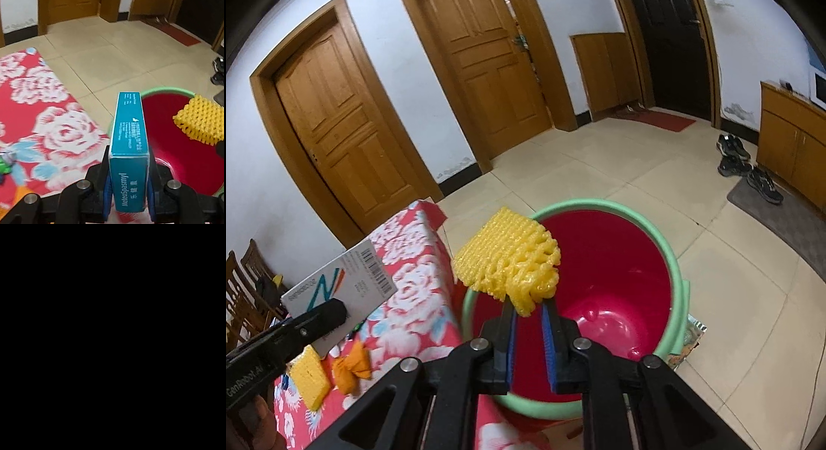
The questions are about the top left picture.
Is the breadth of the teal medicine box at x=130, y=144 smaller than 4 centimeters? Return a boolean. True
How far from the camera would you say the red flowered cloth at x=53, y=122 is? 23.1 centimeters.
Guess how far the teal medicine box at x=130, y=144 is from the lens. 8.9 centimeters.
